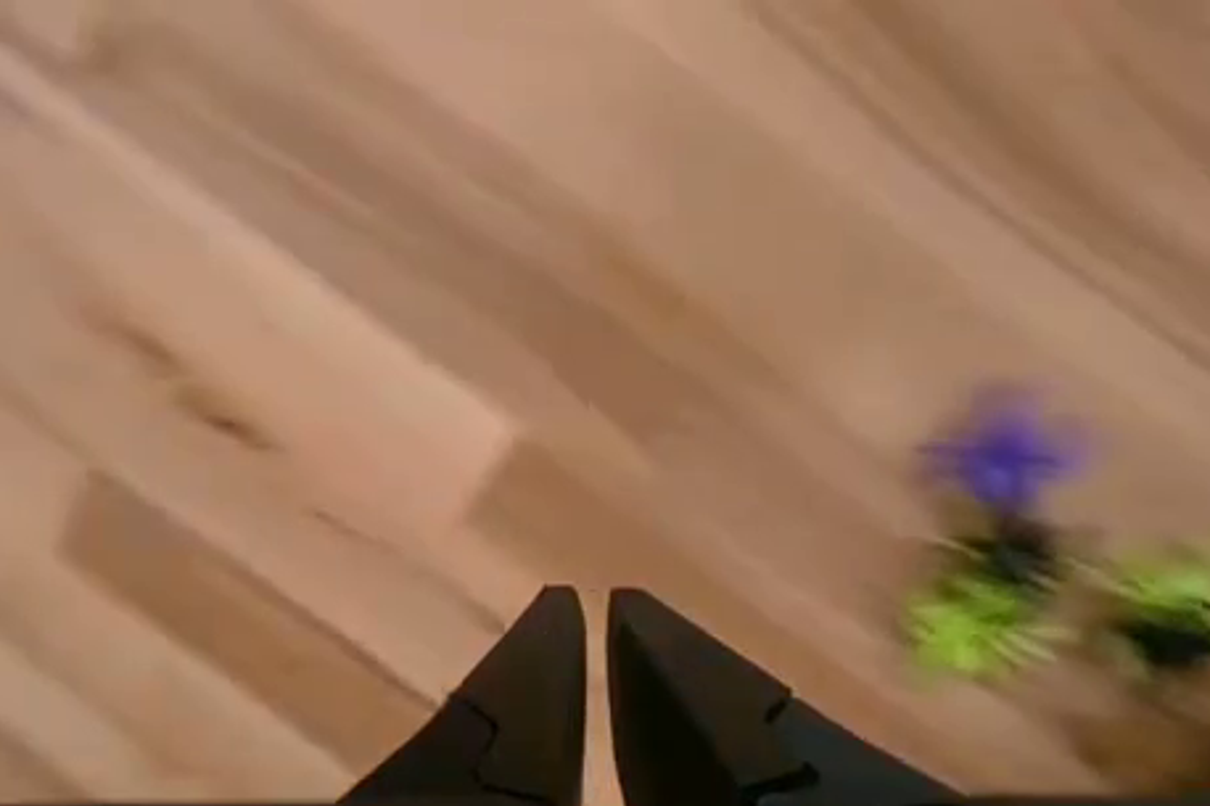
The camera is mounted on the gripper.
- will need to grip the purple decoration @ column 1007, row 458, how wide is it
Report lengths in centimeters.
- That'd be about 2.2 centimeters.
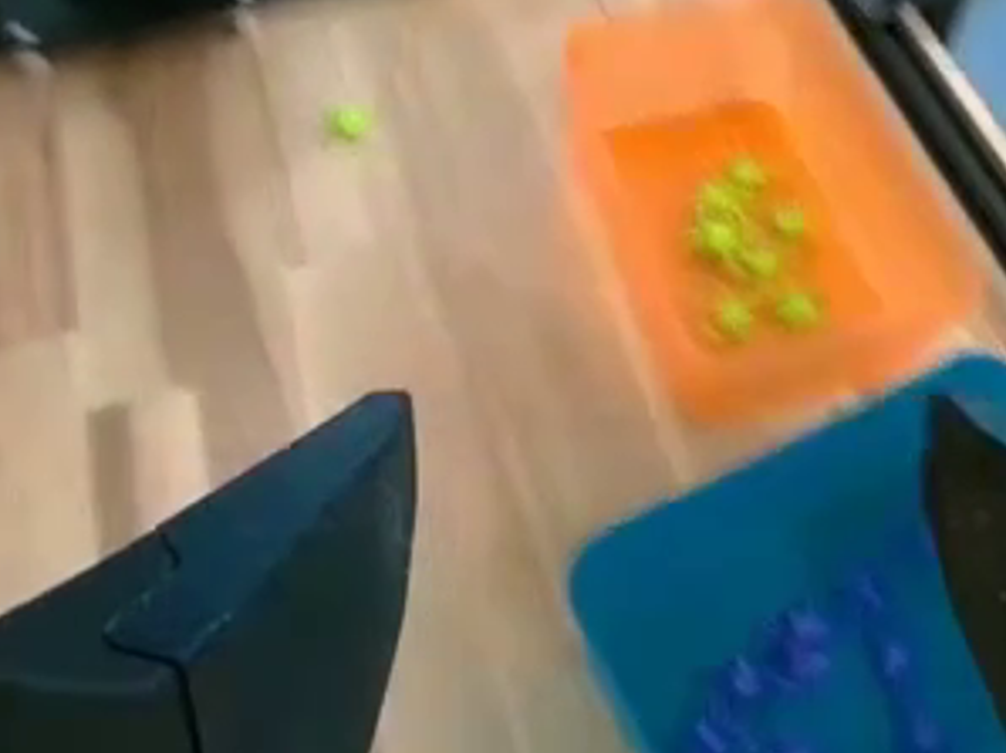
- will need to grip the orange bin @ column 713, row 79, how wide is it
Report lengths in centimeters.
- That'd be about 14.5 centimeters.
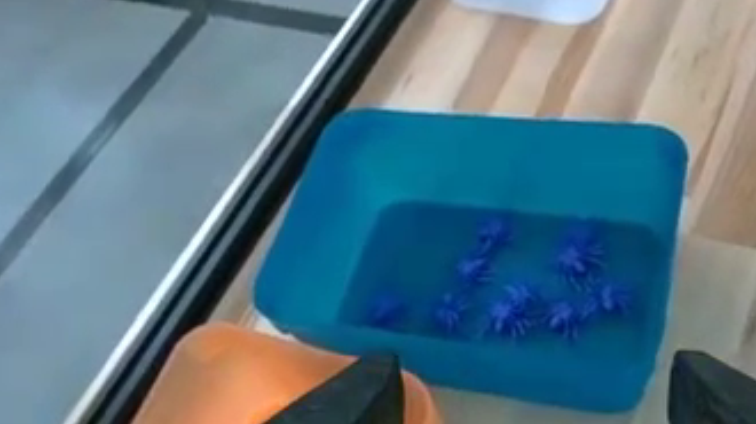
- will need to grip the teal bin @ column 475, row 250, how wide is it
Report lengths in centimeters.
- That'd be about 13.3 centimeters.
